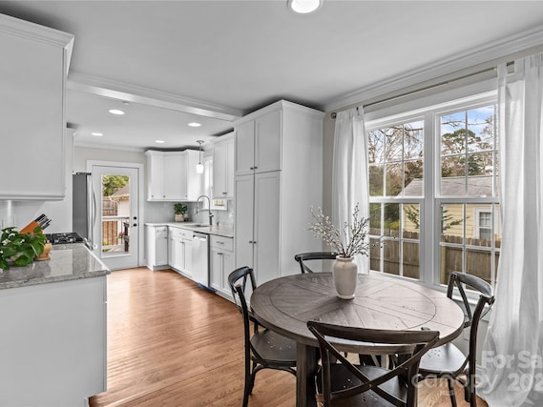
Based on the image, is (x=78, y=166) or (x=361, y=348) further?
(x=78, y=166)

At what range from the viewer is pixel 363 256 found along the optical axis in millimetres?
2982

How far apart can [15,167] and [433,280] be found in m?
3.16

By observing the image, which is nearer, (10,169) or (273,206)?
(10,169)

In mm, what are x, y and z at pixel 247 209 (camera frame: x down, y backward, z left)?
(68, -3638, 284)

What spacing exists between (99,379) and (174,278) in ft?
11.5

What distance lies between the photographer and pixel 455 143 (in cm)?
253

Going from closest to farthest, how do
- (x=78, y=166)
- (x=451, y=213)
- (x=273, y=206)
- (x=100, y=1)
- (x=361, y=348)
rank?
(x=361, y=348), (x=100, y=1), (x=451, y=213), (x=273, y=206), (x=78, y=166)

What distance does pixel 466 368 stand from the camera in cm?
181

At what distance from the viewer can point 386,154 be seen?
10.00 ft

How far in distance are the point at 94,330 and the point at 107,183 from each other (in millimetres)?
4762

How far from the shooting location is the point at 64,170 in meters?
2.00

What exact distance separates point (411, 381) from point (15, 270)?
2.35m

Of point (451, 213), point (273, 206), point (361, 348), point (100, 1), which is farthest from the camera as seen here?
point (273, 206)

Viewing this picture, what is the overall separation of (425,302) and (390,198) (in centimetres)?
141

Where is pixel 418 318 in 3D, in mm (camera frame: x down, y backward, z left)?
(571, -1497, -727)

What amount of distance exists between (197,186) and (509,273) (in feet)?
17.3

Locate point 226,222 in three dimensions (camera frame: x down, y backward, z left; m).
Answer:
(0.35, -5.59, 0.82)

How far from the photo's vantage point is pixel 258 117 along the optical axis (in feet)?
11.3

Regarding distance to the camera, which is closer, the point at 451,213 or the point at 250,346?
the point at 250,346

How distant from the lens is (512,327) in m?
1.98

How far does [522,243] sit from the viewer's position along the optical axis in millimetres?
1977

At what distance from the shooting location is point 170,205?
22.2 ft
